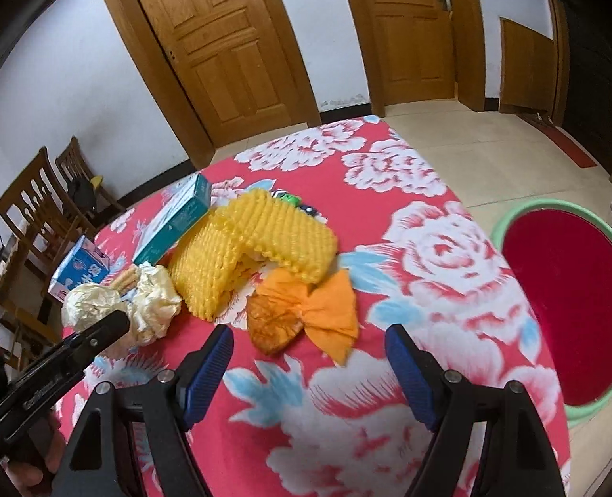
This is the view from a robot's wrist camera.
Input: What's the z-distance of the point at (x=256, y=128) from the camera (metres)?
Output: About 1.714 metres.
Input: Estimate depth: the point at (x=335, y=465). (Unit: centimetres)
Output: About 9.2 centimetres.
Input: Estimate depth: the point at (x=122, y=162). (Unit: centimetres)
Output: About 148.0 centimetres.
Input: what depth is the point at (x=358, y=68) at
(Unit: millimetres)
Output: About 1200 millimetres.
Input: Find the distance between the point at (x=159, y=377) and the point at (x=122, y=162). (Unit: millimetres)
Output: About 2165 millimetres.
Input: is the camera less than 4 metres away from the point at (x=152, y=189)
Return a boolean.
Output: True
